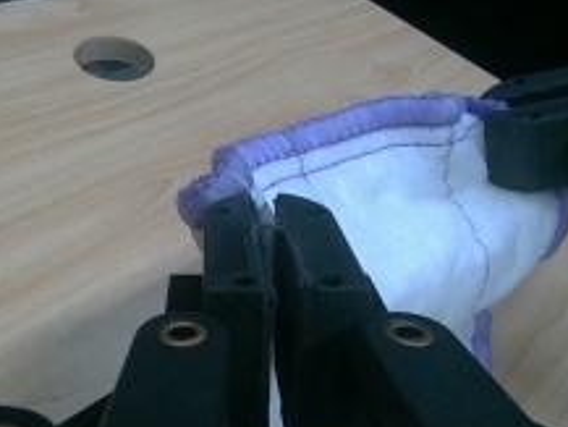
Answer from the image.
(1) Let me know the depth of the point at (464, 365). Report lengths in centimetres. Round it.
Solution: Roughly 7cm.
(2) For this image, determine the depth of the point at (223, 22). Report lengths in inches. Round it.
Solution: Roughly 16in.
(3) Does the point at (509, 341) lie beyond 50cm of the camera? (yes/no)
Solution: No.
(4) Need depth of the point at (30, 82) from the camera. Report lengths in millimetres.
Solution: Roughly 307mm.
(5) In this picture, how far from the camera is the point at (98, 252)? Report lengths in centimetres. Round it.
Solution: Roughly 24cm.
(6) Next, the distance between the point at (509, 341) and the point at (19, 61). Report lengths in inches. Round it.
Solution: Roughly 12in.
